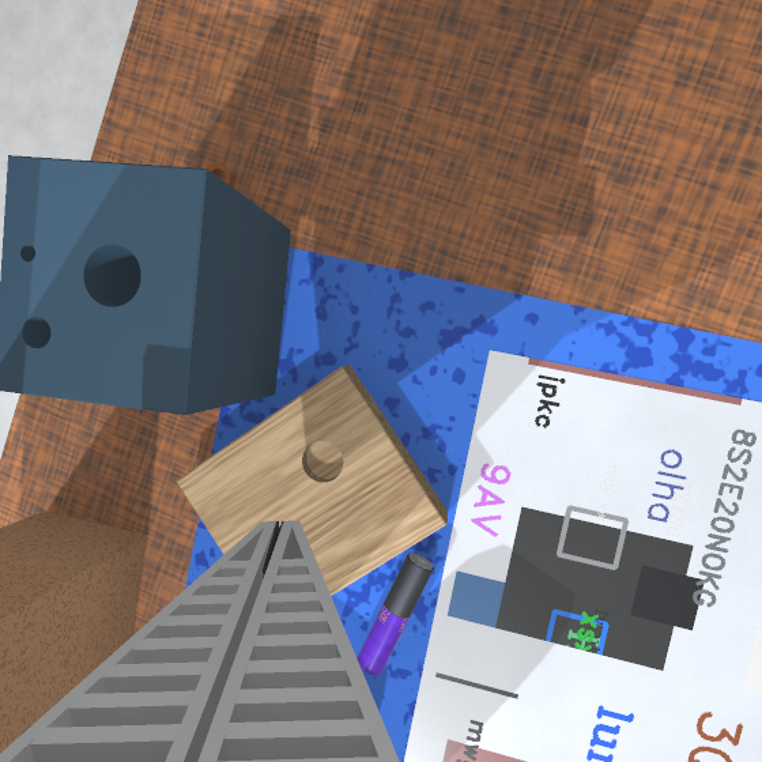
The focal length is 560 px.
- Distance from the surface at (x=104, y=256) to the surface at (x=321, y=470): 10cm
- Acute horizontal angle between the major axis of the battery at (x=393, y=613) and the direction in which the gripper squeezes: 63°
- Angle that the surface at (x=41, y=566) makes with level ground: 90°
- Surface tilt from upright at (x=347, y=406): 90°
